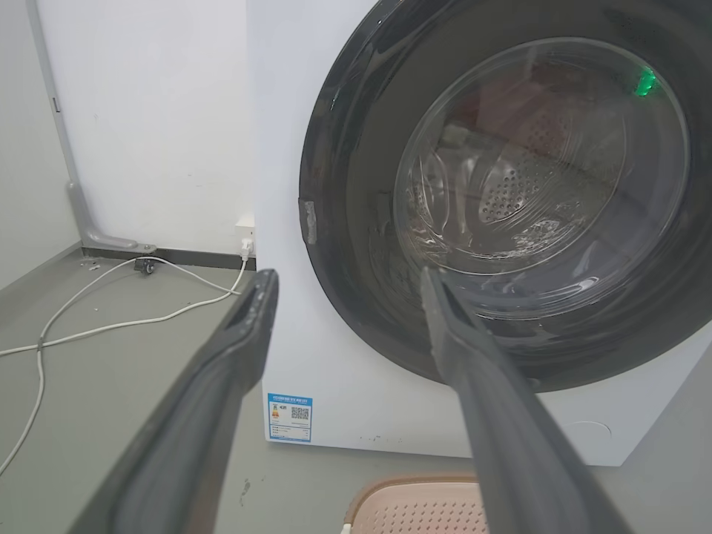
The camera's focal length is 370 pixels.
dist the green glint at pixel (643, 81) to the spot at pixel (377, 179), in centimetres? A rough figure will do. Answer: Looks like 27 cm.
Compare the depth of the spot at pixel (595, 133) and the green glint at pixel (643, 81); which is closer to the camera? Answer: The green glint at pixel (643, 81) is nearer the lens.
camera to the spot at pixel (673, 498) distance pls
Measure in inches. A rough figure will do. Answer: Maybe 24 in.
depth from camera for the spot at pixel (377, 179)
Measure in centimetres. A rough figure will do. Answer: Depth: 38 cm.
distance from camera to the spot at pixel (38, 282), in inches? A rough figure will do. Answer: Close to 42 in.
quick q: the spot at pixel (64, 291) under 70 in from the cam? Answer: Yes.
